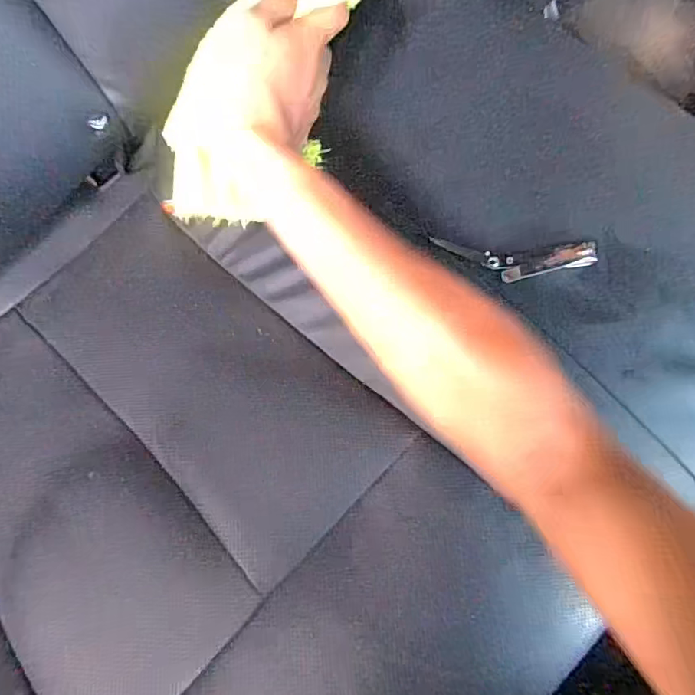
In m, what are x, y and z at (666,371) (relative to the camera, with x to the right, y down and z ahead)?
(0.217, 0.016, 0.344)

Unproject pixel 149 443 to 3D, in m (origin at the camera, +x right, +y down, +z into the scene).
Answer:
(-0.145, 0.070, 0.362)

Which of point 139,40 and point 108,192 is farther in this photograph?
point 108,192

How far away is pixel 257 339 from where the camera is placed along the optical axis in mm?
378

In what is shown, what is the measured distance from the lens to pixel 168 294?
390 mm

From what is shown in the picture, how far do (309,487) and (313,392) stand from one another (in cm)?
6.8

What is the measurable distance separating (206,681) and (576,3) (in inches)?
31.04

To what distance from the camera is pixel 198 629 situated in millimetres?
332

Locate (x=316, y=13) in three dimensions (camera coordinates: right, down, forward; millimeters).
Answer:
(-21, -220, 327)

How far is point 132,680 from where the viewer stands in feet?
1.065

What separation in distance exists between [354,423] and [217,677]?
18.6cm

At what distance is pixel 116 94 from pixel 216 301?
15.2cm

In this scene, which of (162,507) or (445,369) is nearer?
(445,369)

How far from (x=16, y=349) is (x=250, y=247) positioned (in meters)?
0.196

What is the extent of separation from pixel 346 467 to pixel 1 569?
0.248 meters

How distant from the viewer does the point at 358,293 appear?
1.016 ft

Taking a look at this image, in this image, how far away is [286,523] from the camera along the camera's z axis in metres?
0.351

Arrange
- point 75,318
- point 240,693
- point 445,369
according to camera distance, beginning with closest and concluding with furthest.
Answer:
point 445,369 → point 240,693 → point 75,318

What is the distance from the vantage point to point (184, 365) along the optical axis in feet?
1.237

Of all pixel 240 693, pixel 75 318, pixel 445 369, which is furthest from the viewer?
pixel 75 318

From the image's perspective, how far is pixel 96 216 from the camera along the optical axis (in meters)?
0.398

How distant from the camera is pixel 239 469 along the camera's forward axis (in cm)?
36.0
